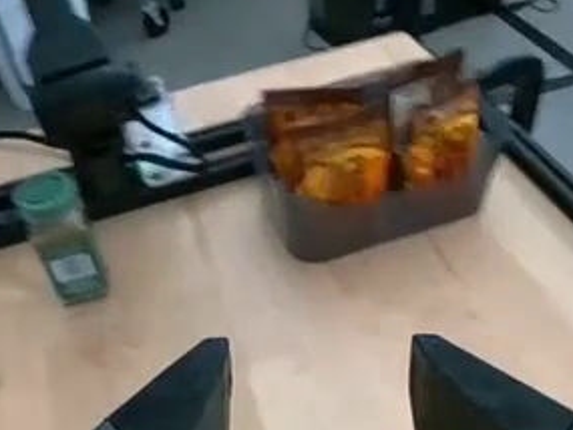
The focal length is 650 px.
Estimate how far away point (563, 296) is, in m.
0.491
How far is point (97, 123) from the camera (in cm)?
54.5
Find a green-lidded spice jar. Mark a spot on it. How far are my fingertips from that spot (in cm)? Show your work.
Where the fingertips would meet: at (319, 364), depth ≈ 10.9 cm
Green-lidded spice jar: at (47, 203), depth ≈ 47.1 cm
Ahead = object depth - fingertip depth = 47.1 - 10.9 = 36.2 cm
Right of the fingertips ≈ -16.1 cm
Down from the fingertips ≈ -5.4 cm
Total distance = sqrt(ahead^2 + right^2 + down^2) = sqrt(36.2^2 + (-16.1)^2 + (-5.4)^2) = 40.0 cm
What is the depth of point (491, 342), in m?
0.470
